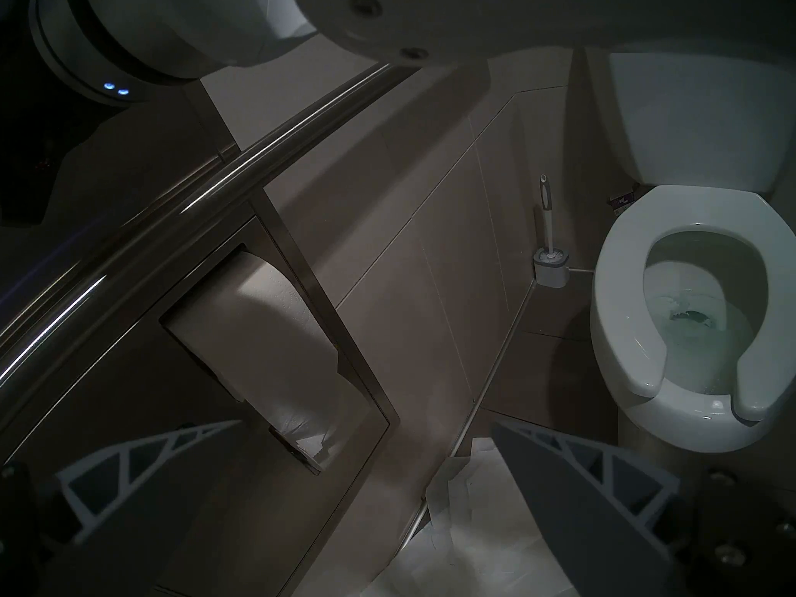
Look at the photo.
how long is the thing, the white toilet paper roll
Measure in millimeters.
232 mm
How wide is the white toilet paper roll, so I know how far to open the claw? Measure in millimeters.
126 mm
